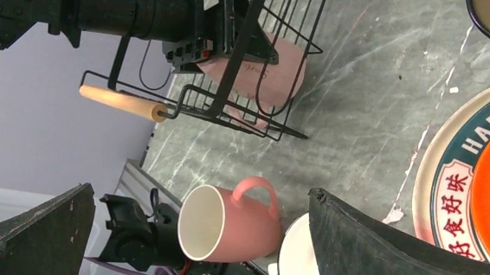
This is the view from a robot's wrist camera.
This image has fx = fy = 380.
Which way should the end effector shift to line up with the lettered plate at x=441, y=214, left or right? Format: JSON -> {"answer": "right"}
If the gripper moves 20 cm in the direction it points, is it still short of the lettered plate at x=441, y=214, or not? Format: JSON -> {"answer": false}
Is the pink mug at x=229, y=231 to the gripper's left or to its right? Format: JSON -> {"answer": "right"}
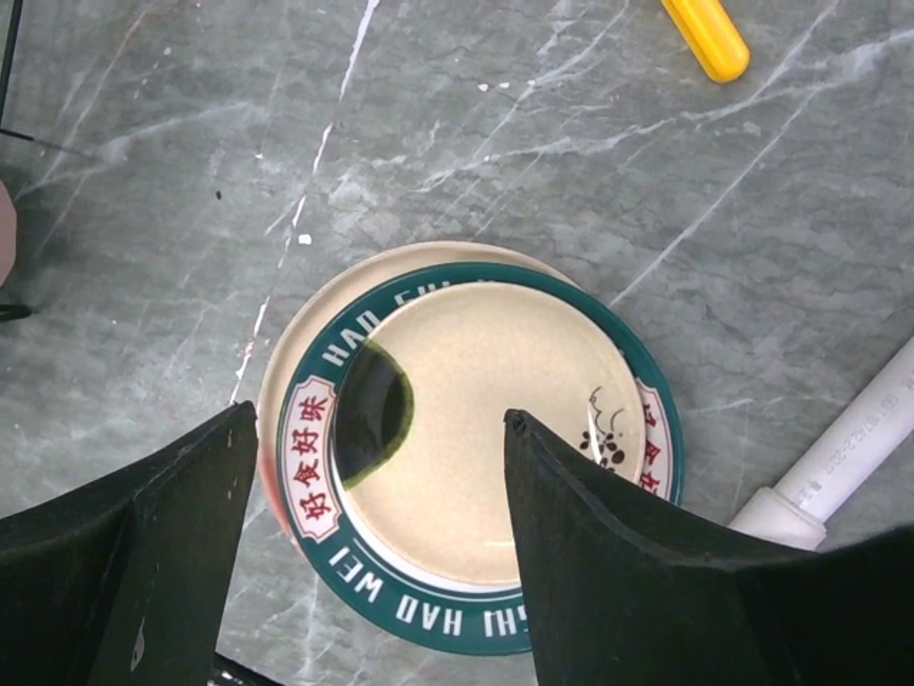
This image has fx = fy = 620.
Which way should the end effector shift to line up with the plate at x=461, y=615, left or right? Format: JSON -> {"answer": "right"}
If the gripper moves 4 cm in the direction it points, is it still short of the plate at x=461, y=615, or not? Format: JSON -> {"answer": false}
